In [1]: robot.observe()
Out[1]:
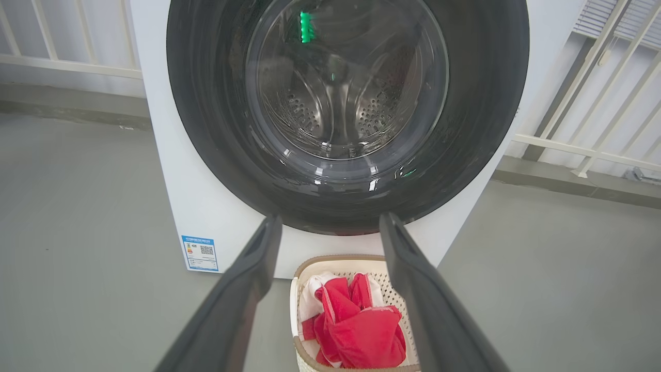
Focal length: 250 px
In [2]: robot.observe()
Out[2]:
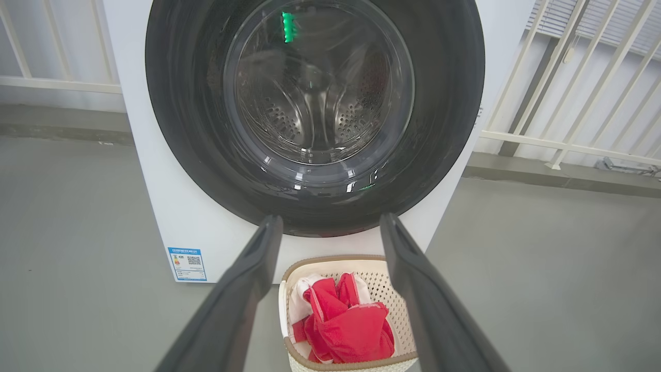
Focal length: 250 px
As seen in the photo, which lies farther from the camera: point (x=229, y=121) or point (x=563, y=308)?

point (x=563, y=308)

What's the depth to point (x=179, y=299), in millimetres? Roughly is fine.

511 mm

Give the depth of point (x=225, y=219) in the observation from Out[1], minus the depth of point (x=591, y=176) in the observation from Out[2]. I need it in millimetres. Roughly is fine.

-946 mm

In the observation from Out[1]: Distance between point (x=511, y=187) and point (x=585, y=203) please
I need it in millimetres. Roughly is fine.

452 mm

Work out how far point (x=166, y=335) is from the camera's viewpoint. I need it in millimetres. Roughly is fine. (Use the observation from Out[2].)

451 mm

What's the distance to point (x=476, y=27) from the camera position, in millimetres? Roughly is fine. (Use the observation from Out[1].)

300 mm

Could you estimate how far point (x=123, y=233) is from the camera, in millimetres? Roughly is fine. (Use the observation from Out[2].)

613 mm

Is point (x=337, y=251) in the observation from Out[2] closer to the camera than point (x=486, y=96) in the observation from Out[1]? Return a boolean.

false

